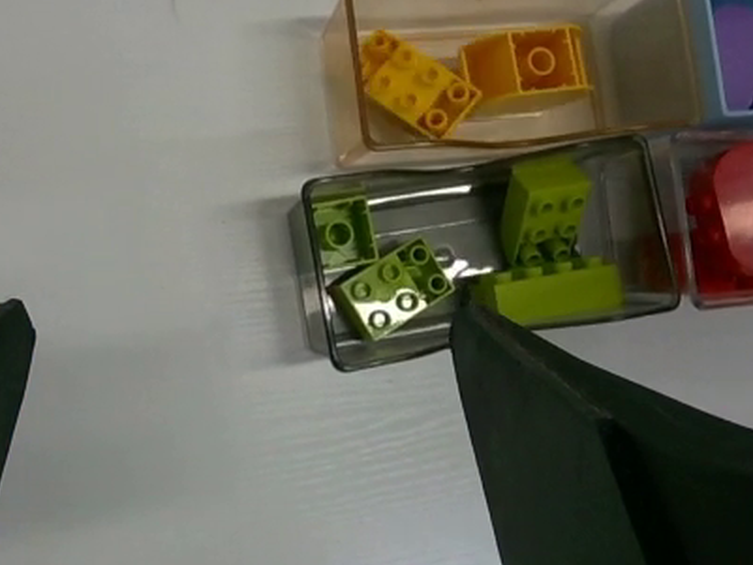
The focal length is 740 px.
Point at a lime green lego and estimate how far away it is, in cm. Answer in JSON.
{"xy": [551, 188], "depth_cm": 34.3}
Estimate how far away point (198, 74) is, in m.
0.368
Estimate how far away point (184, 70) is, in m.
0.367
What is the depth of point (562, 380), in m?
0.099
